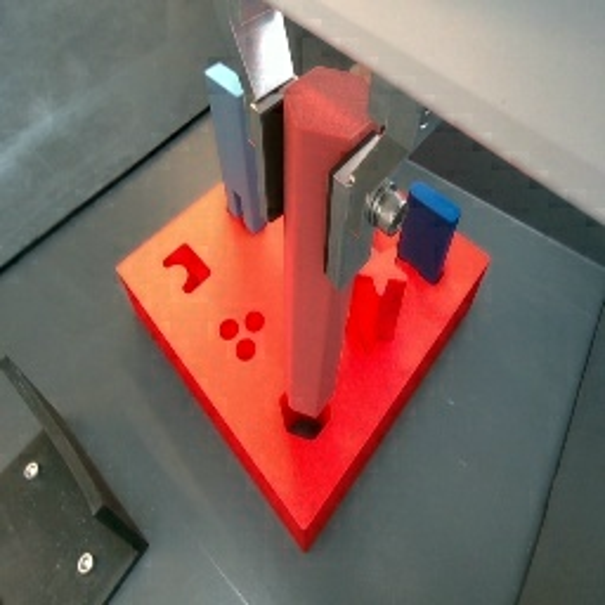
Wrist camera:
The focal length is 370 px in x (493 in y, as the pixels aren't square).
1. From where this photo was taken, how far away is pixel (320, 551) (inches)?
10.0
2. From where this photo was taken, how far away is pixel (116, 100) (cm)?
45.4
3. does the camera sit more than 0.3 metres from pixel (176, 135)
yes
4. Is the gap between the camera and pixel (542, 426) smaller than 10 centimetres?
no
